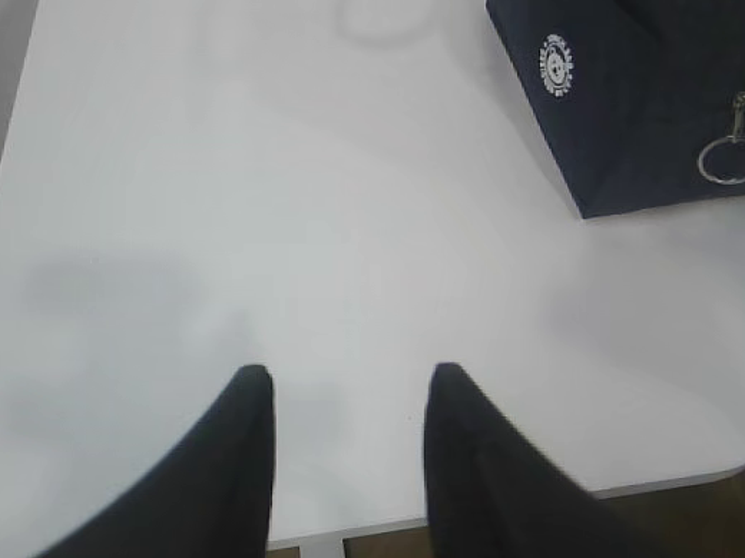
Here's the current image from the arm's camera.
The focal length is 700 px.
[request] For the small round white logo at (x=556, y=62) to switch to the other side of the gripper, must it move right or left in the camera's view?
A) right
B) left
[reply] B) left
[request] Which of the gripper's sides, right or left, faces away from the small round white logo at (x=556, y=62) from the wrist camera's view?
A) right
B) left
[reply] B) left
